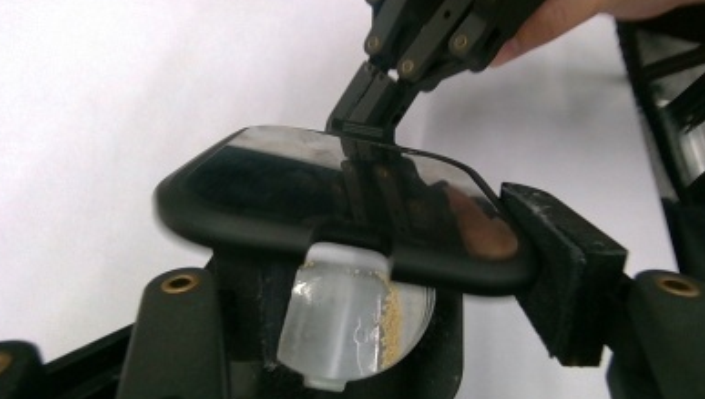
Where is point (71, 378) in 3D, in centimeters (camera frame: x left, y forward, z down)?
(4.6, 6.5, 3.0)

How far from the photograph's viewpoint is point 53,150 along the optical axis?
0.220 meters

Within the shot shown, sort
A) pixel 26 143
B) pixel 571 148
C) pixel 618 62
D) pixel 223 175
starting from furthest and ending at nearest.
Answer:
pixel 618 62 → pixel 571 148 → pixel 26 143 → pixel 223 175

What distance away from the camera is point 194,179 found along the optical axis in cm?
8.2

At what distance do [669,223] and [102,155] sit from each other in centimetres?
37.8

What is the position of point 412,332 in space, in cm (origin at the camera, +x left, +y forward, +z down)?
(-1.4, 9.0, 3.1)

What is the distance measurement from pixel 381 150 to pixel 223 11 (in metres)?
0.227

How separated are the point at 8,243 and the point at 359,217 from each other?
0.205 metres

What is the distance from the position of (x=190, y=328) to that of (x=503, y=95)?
0.267 meters

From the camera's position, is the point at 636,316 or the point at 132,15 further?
the point at 132,15

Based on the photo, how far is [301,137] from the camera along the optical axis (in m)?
0.120

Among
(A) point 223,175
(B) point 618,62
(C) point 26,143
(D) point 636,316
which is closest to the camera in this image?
(D) point 636,316

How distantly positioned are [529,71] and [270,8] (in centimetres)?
19.6

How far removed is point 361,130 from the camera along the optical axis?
17.1 cm

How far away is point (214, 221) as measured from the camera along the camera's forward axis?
73 millimetres

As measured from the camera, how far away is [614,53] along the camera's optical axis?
12.22 inches

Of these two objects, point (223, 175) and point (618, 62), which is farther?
point (618, 62)

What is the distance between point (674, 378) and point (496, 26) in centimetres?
12.4

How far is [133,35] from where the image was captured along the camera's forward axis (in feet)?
0.880

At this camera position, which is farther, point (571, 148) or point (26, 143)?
point (571, 148)

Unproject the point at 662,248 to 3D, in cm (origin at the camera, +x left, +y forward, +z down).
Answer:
(-18.4, 22.9, 2.9)

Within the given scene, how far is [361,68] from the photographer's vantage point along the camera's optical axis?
0.172m

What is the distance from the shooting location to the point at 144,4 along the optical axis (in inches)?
11.15
